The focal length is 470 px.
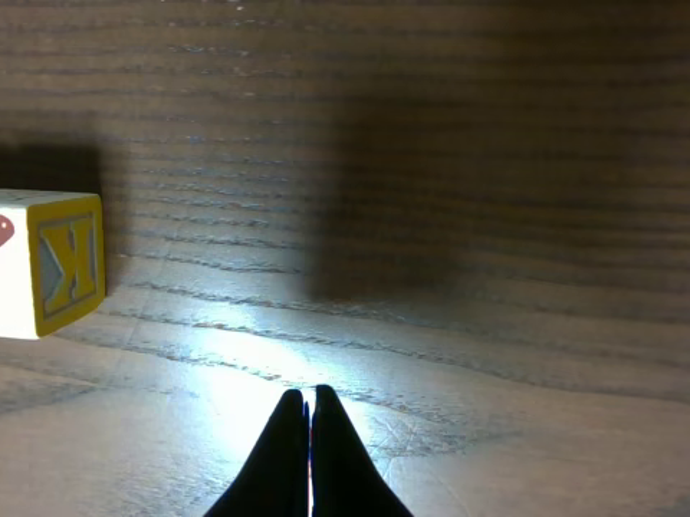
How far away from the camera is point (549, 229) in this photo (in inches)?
4.57

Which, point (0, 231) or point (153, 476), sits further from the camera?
point (153, 476)

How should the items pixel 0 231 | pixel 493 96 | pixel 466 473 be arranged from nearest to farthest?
1. pixel 0 231
2. pixel 493 96
3. pixel 466 473

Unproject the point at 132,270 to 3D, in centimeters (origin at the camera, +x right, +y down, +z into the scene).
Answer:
(-5.7, 0.3, 12.1)

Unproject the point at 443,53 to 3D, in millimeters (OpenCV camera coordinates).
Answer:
(22, -47, 108)

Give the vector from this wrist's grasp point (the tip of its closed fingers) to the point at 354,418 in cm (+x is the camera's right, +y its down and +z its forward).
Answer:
(1.2, 0.9, 3.4)

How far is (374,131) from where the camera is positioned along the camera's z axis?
112 millimetres

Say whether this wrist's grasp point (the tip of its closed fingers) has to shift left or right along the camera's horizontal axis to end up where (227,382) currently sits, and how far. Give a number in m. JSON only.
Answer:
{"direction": "left", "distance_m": 0.023}

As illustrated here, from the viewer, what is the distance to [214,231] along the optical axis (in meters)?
0.118

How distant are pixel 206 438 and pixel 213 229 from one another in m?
0.061

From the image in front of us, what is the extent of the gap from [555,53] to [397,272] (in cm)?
6.1

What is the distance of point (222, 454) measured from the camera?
0.132 m

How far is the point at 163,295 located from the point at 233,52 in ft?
0.213

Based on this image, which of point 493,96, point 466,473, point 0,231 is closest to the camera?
point 0,231

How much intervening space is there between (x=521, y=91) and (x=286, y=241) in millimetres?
65

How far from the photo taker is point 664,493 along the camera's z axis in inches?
5.11

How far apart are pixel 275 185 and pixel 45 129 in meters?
0.062

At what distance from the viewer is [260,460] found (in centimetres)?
6.4

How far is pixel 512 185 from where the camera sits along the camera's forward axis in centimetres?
11.4

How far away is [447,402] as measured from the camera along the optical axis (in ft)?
0.415

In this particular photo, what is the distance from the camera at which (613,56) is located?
4.25 inches

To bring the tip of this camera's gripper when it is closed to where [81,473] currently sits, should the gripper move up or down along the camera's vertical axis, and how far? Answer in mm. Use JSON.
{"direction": "down", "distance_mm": 31}

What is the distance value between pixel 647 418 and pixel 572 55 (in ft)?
0.301

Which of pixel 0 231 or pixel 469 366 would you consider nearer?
pixel 0 231

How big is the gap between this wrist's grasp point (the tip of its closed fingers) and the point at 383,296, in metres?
0.041

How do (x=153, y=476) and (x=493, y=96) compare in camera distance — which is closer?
(x=493, y=96)

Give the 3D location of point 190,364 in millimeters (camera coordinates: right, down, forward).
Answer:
(-43, 29, 126)
